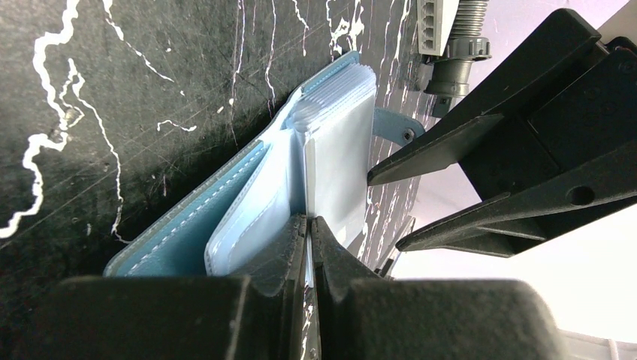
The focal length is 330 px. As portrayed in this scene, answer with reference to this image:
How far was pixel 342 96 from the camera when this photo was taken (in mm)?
136

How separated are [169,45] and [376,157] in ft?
0.760

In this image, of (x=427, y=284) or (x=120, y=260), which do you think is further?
(x=120, y=260)

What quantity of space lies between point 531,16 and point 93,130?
2.290 ft

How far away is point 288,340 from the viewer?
0.206ft

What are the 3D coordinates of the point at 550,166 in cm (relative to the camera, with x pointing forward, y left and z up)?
(17.0, -12.6, 0.9)

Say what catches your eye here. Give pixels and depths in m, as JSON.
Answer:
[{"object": "black marbled table", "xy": [113, 90], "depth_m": 0.070}, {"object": "card holder", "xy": [191, 228], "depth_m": 0.086}]

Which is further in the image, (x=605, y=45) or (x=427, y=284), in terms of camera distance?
(x=605, y=45)

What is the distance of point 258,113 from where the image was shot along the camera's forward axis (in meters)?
0.119

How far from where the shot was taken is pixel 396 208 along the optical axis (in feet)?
1.587

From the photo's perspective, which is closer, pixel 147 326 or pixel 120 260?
pixel 147 326

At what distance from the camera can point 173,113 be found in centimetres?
8.5

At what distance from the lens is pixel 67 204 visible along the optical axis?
0.222 feet

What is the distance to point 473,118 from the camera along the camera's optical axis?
0.164 meters

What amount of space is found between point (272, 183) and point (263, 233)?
18 mm

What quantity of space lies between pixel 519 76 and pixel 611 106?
0.040 metres

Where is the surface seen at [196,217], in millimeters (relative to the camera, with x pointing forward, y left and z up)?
(86, 31, -9)

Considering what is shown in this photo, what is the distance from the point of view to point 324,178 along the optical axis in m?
0.139
